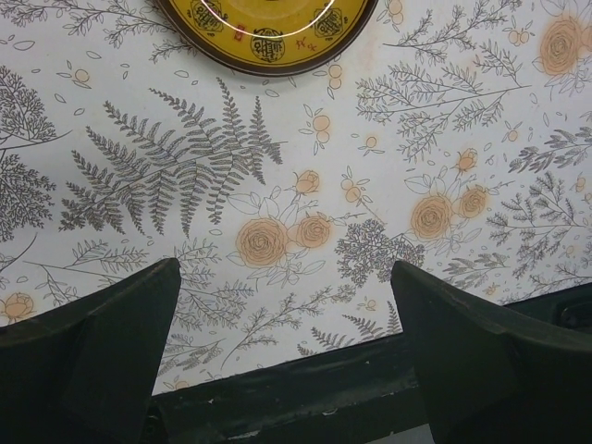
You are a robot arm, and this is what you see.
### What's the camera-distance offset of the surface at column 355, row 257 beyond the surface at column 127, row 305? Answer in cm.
20.0 centimeters

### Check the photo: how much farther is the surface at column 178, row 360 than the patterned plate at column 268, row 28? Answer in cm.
5.8 centimeters

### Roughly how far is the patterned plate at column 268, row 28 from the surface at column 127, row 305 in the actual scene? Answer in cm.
20.0 centimeters

